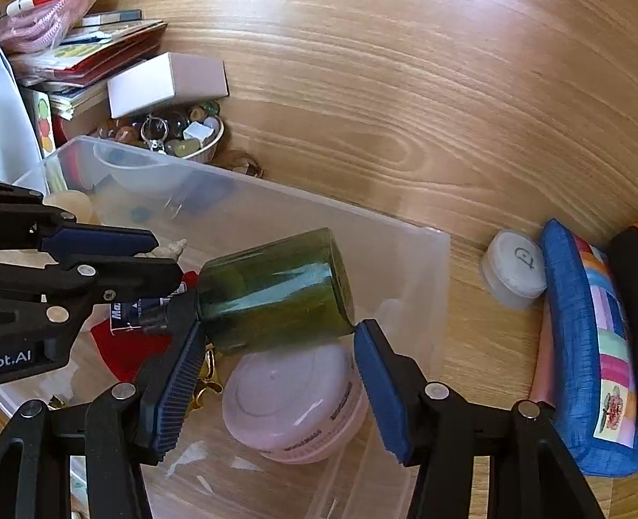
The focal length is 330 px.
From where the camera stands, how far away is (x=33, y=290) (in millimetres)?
71

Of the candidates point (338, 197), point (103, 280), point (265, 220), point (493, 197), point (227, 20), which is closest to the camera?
point (103, 280)

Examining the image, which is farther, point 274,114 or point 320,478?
point 274,114

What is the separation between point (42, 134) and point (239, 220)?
7.54 inches

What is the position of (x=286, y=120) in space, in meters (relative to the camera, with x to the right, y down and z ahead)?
(-0.025, -0.116, 0.257)

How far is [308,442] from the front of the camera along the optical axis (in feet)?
0.356

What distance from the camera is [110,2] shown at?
0.646 feet

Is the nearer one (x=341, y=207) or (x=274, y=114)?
(x=341, y=207)

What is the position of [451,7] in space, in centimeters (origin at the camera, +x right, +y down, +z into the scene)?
(9.6, -16.5, 16.0)

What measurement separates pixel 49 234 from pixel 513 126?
291 mm

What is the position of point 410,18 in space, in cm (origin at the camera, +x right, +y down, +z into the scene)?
(6.9, -16.2, 17.5)

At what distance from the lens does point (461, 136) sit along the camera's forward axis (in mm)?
224

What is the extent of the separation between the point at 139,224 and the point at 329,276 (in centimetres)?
18.9

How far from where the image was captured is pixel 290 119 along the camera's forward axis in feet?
0.837

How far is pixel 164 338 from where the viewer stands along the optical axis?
0.159 m

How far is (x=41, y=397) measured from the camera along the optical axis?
129 mm

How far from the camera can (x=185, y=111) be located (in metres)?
0.228

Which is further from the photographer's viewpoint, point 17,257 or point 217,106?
point 217,106

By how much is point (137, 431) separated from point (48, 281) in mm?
55

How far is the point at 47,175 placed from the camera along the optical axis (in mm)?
162

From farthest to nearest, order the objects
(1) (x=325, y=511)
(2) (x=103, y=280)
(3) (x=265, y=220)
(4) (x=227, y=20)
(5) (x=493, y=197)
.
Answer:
(5) (x=493, y=197) → (4) (x=227, y=20) → (3) (x=265, y=220) → (1) (x=325, y=511) → (2) (x=103, y=280)

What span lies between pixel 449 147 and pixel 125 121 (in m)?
0.260

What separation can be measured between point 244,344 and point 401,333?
0.097 metres
